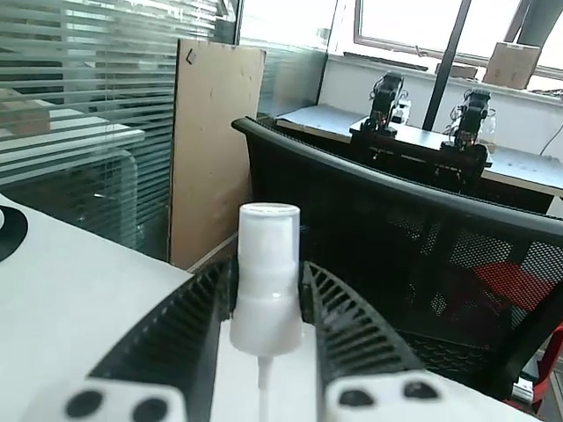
Of the surface at (480, 217) and the surface at (171, 48), the more remote from the camera is the surface at (171, 48).
The range from the camera to the surface at (212, 83) is 999 millimetres.
For the surface at (374, 357) versus the surface at (350, 206), the deeper object is the surface at (350, 206).
The surface at (347, 243) sits 589 millimetres from the camera.
The camera is separated from the surface at (179, 220) by 981 millimetres.
